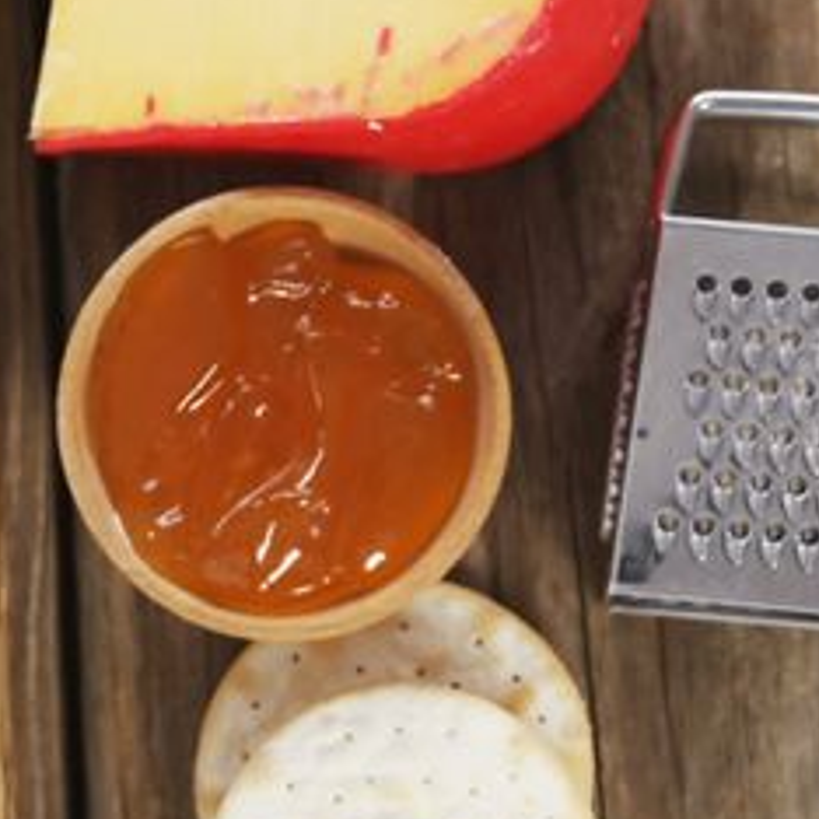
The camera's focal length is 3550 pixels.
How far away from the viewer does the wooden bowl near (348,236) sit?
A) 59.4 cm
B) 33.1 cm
A
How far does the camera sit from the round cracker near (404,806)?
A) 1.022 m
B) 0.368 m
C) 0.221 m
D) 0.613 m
D
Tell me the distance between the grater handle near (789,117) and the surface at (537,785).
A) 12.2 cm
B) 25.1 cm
A
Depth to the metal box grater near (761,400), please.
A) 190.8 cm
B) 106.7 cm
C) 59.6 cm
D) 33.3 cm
C
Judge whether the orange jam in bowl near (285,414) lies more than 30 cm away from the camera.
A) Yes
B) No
A
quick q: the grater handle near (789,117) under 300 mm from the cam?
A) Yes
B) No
B
